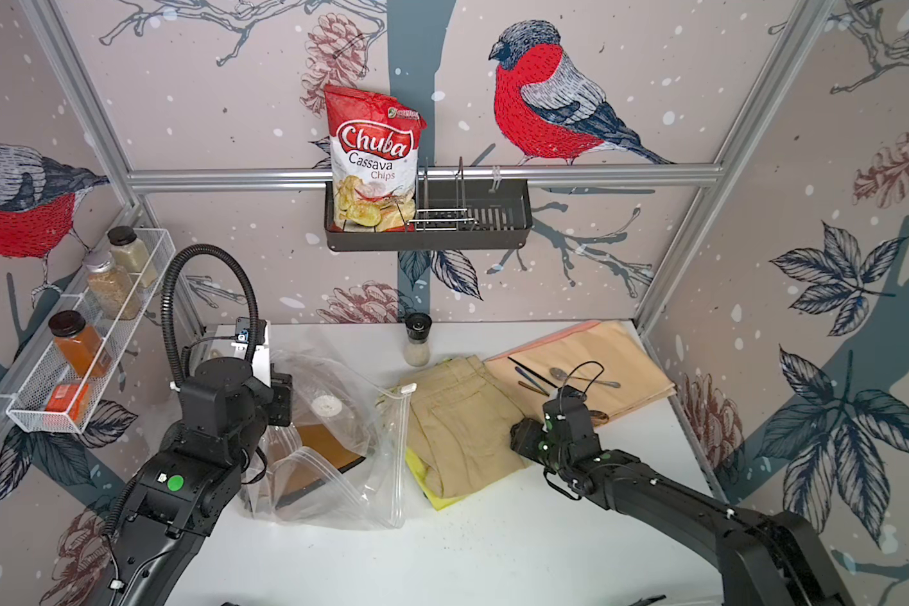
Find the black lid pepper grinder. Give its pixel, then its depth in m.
(418, 323), 1.078 m
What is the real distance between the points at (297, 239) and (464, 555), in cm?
77.9
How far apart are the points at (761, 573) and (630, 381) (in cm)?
73.1
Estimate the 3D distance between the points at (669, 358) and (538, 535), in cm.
61.5
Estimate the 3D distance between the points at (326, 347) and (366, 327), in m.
0.138
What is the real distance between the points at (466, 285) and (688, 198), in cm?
52.7
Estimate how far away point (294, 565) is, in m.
0.852
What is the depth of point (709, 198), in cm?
97.7
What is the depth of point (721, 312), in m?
0.980
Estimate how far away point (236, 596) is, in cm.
81.9
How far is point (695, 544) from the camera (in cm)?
50.8
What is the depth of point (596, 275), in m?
1.200
